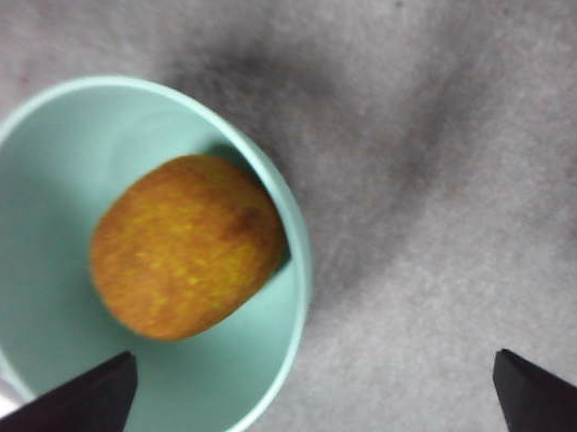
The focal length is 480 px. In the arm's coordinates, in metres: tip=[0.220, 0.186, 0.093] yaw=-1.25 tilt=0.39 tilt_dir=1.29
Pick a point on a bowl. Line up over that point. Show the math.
Bowl: at (84, 138)
Spot straight below the gripper: (373, 301)
Offset right in the image ≈ -0.095 m
Offset up in the image ≈ 0.059 m
Image right, in the arm's axes = (cos(yaw), sin(yaw)) = (cos(-1.25), sin(-1.25)) = (0.315, -0.949)
Image up, in the arm's axes = (-sin(yaw), cos(yaw)) = (0.949, 0.315)
Move = offset right · image right + offset up · image up = -0.095 · (0.315, -0.949) + 0.059 · (0.949, 0.315) = (0.026, 0.109) m
Target = tip + move = (0.220, 0.186) + (0.026, 0.109) = (0.246, 0.295) m
Distance to move = √(0.026² + 0.109²) = 0.112 m
Lined up before the move (within 0.02 m)? 0.112 ≥ 0.02, so no
